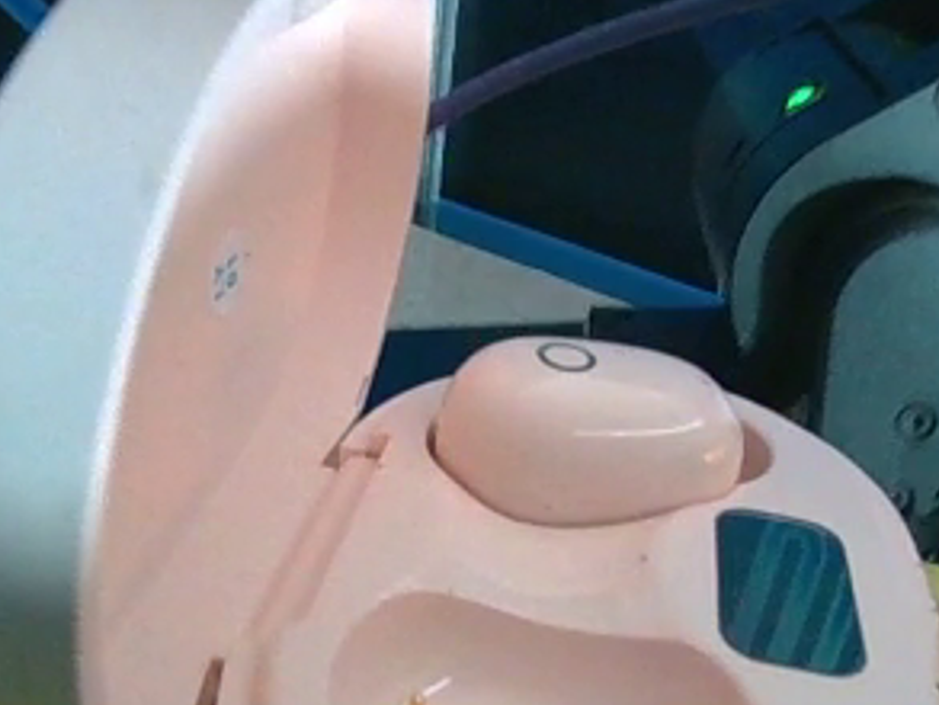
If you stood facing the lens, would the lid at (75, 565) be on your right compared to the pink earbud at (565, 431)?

yes

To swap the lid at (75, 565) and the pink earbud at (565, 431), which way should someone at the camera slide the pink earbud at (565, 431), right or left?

left

